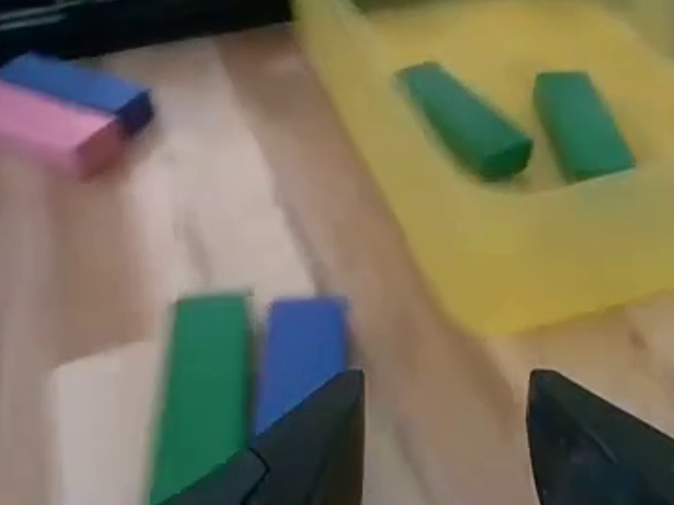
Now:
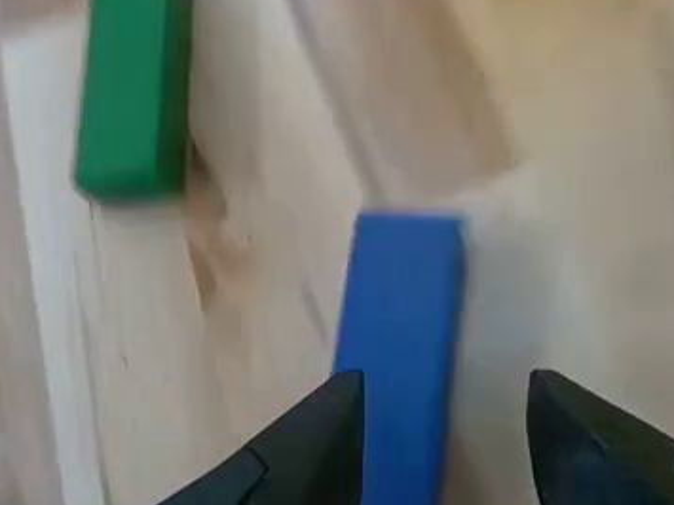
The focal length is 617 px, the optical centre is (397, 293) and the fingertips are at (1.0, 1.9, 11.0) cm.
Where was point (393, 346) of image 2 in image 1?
out of view
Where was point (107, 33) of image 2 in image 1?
[186, 375]
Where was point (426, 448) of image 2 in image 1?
out of view
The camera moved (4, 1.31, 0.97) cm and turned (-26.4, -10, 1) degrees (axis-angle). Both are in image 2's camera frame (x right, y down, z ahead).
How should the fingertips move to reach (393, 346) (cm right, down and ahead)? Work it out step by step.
Same point in image 1: out of view, so can't triangulate
Depth ≈ 12.8 cm
Right of the camera = (x - centre x) · depth / focal length = (393 - 397) · 12.8 / 617 = -0.1 cm
Down from the camera = (y - centre y) · depth / focal length = (346 - 293) · 12.8 / 617 = 1.1 cm
From the fingertips = (right, down, depth) - fingertips = (-0.1, 1.1, 12.8) - (1.0, 1.9, 11.0) = (-1.1, -0.8, 1.8) cm
Between the fingers? no
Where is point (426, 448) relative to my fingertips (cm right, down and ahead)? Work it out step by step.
Same point in image 1: out of view, so can't triangulate
Depth ≈ 12.2 cm
Right of the camera = (x - centre x) · depth / focal length = (426 - 397) · 12.2 / 617 = 0.6 cm
Down from the camera = (y - centre y) · depth / focal length = (448 - 293) · 12.2 / 617 = 3.1 cm
From the fingertips = (right, down, depth) - fingertips = (0.6, 3.1, 12.2) - (1.0, 1.9, 11.0) = (-0.4, 1.2, 1.2) cm
Between the fingers? maybe
